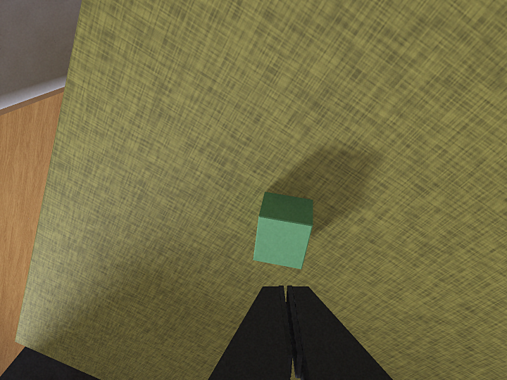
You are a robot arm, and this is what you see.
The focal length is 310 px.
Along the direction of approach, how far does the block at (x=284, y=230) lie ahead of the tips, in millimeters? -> 92 mm.
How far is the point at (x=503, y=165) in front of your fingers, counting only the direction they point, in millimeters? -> 95 mm.
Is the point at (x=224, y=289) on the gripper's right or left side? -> Left.
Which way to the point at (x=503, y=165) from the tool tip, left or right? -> Right.
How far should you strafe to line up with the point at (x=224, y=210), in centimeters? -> 3.0 cm left.
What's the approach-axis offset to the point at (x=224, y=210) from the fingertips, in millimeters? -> 129 mm.
